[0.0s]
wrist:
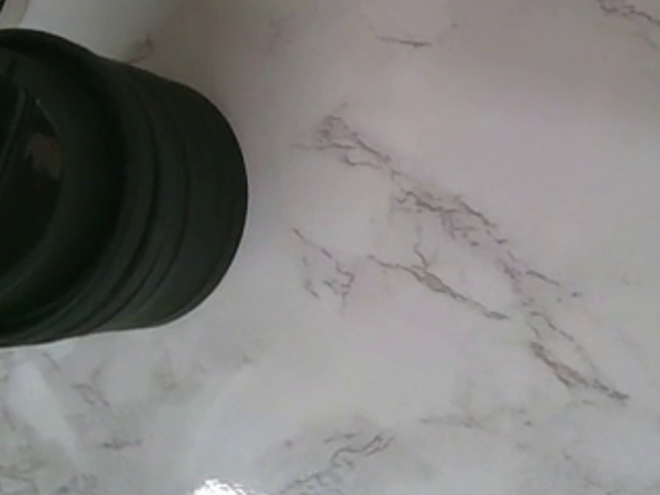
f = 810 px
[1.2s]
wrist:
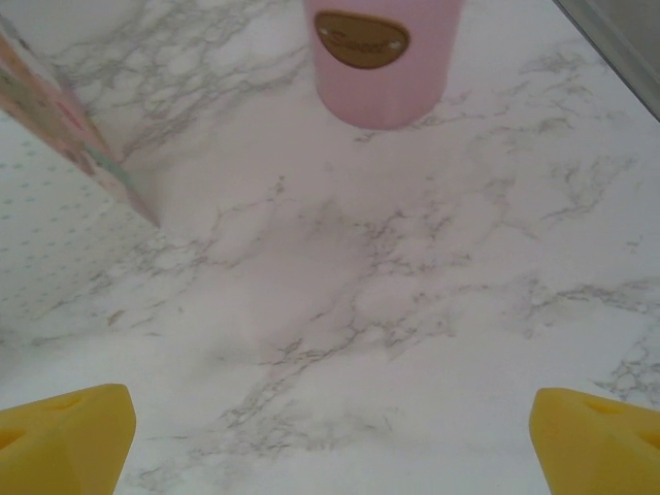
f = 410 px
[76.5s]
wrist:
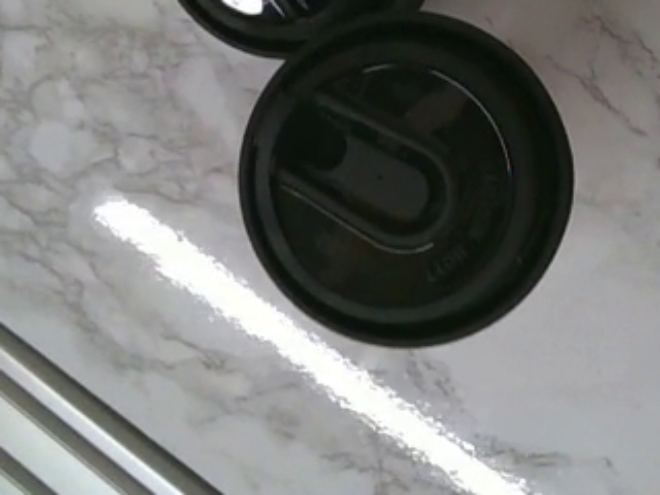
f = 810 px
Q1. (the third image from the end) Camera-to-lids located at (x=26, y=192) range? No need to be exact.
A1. about 21 centimeters

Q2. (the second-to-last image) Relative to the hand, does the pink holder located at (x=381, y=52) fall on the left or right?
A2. right

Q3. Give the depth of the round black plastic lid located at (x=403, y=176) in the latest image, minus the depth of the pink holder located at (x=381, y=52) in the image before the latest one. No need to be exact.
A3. -4 centimeters

